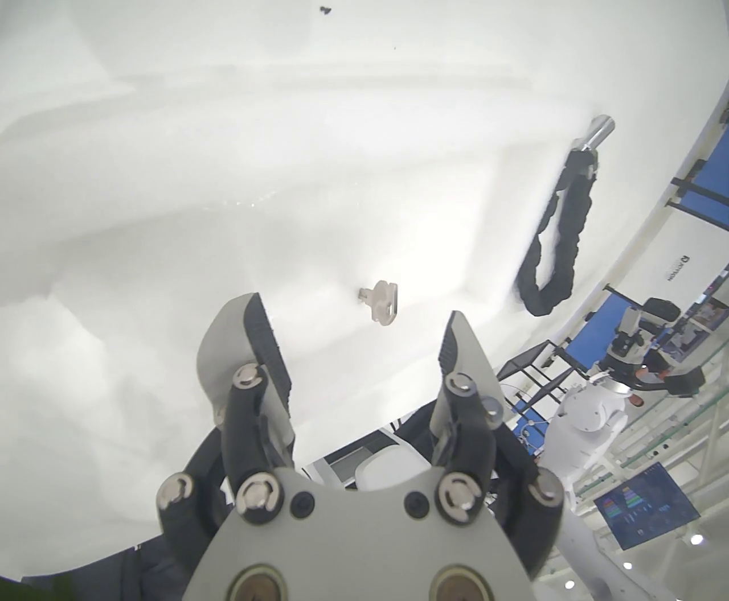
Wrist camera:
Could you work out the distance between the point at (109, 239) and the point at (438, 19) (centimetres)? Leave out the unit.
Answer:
16.2
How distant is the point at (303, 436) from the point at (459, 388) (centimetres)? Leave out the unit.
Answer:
25.0
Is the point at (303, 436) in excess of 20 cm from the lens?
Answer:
Yep
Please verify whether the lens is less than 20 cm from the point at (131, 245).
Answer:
Yep
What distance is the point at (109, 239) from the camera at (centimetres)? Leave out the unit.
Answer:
8.8
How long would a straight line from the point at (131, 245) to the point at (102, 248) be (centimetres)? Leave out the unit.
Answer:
0.9
